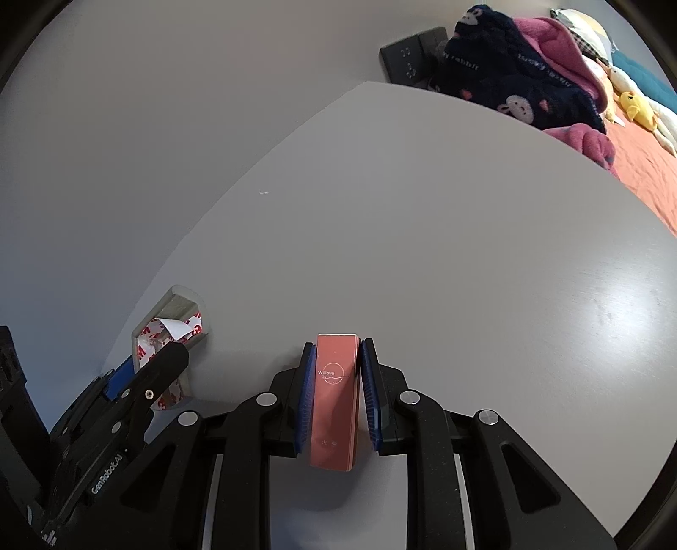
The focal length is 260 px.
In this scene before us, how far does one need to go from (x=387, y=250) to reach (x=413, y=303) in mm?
40

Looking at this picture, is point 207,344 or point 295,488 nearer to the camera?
point 295,488

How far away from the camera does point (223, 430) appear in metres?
0.06

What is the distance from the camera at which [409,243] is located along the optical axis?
162mm

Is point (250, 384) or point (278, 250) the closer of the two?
point (250, 384)

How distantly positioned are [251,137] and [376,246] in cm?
19.9

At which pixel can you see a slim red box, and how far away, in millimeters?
(334, 398), 103 millimeters

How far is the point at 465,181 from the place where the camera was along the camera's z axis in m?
0.17

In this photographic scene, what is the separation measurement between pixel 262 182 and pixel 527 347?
0.883ft

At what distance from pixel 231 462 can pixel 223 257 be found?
0.672 feet

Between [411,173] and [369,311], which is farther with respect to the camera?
[411,173]

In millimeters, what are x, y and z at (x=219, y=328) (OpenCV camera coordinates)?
(-96, 35, 192)

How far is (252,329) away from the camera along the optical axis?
0.18m

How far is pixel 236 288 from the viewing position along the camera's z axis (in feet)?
0.66

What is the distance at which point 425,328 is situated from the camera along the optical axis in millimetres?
139

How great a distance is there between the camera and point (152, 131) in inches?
6.57

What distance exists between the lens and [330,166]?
0.22 metres

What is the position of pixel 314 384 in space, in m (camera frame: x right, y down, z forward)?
(-0.011, 0.042, 0.105)
